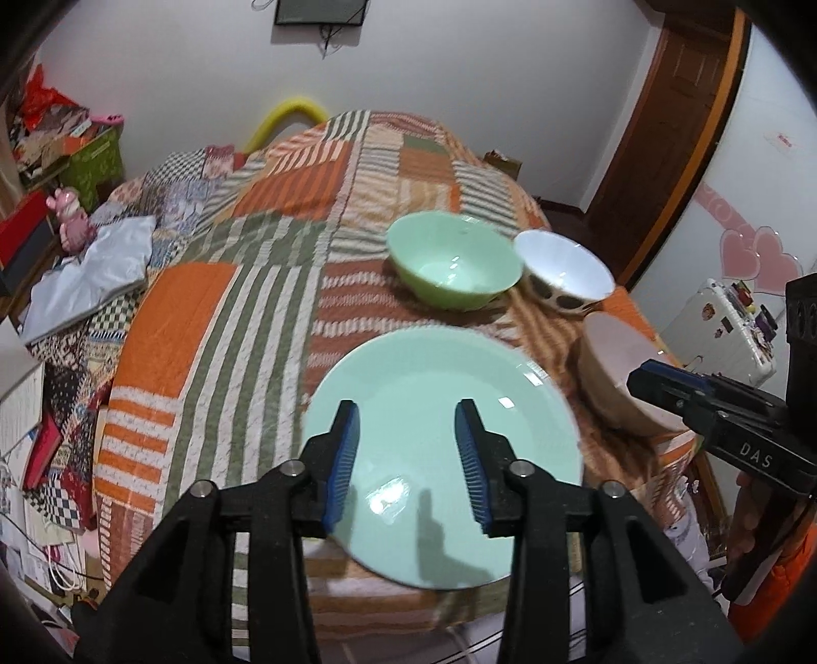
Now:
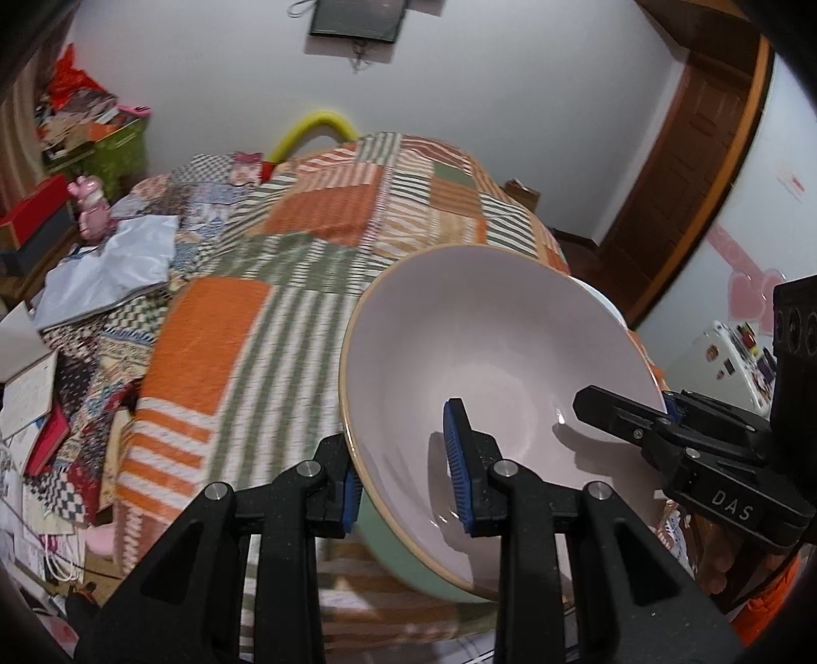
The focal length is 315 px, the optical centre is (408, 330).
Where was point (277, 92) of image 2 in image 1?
[247, 84]
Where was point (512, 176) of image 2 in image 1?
[492, 148]
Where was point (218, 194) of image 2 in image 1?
[193, 190]
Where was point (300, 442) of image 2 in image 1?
[260, 418]
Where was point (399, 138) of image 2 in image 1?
[368, 114]
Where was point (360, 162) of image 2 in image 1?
[328, 140]
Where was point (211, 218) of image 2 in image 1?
[187, 214]
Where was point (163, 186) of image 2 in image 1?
[139, 188]
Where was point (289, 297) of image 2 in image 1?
[254, 275]
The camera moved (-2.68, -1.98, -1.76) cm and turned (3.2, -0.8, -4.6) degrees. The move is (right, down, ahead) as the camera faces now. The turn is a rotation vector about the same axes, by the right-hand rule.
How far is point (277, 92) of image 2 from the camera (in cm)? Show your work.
Match in image 1: (247, 84)
Lens distortion: too large to triangulate
Depth by eye: about 106.7 cm
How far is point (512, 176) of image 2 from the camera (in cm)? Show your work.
Match in image 1: (492, 148)
Lens distortion: too large to triangulate
Depth by eye: about 168.4 cm
